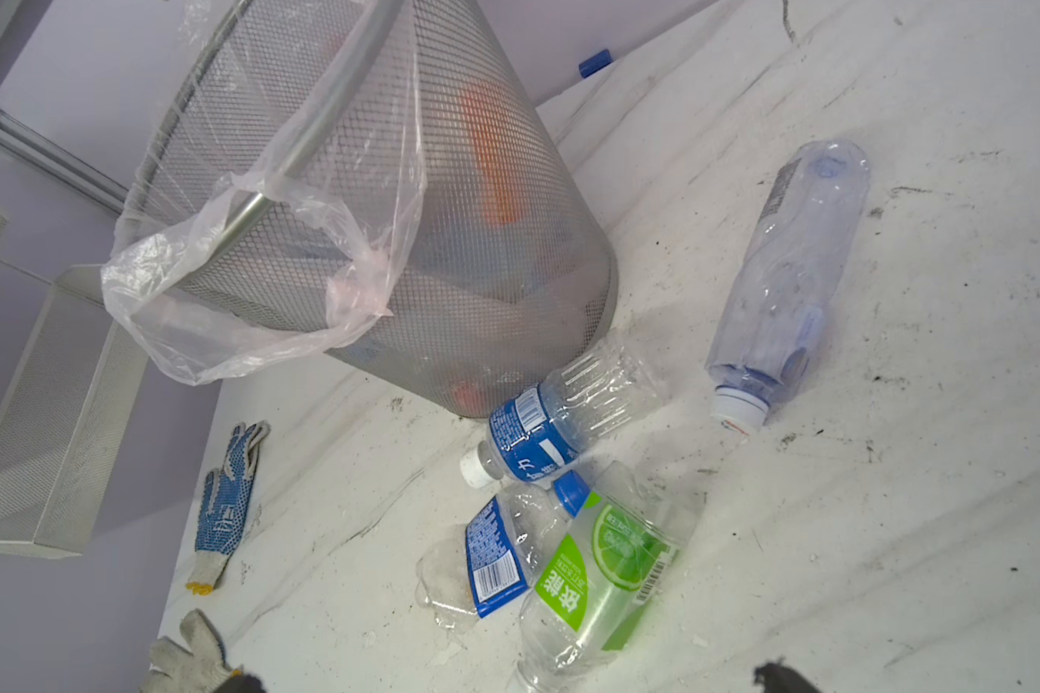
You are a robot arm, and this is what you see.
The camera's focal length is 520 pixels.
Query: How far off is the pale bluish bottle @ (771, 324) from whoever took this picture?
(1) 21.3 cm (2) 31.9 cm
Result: (2) 31.9 cm
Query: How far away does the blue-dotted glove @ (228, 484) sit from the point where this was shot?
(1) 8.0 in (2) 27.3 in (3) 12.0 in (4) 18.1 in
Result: (2) 27.3 in
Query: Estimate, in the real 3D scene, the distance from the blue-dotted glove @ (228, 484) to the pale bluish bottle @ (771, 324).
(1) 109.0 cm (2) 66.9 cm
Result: (2) 66.9 cm
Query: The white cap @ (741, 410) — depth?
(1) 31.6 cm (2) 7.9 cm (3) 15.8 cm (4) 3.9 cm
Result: (1) 31.6 cm
